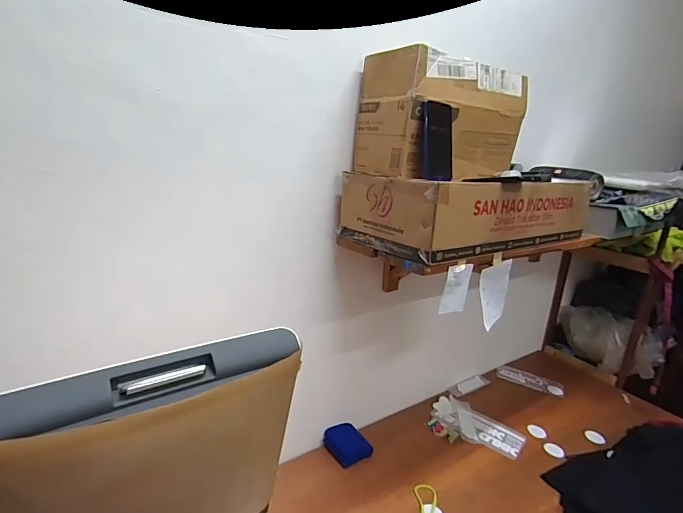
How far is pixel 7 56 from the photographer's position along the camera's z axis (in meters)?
0.572

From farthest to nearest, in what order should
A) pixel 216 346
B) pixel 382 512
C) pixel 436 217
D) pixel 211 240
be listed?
1. pixel 382 512
2. pixel 211 240
3. pixel 436 217
4. pixel 216 346

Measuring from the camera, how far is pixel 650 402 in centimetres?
148.2

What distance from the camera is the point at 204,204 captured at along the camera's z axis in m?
0.833

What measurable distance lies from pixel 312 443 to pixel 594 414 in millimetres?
961

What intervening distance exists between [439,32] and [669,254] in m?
1.221

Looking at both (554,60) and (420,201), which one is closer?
(420,201)

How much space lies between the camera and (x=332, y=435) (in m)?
1.137

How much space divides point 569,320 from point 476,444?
0.863 metres

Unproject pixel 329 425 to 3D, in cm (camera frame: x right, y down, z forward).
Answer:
(-3.9, 50.7, 116.2)

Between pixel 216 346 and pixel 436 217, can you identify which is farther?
pixel 436 217

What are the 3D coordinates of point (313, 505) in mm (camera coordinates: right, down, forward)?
(-72, 621, 967)

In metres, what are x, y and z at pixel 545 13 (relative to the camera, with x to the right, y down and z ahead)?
(0.685, -0.820, 1.325)

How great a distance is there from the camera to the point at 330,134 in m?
0.891

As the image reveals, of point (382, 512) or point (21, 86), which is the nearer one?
point (21, 86)

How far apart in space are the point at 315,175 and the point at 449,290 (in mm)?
395

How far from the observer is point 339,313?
1.120 m

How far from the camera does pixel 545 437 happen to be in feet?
4.118

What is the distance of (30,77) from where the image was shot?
598 millimetres

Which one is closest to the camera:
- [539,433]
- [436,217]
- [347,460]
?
[436,217]

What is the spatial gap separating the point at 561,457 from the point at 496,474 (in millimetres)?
245

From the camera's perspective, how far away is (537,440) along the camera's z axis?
1.250m

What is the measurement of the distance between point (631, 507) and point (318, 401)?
885 mm
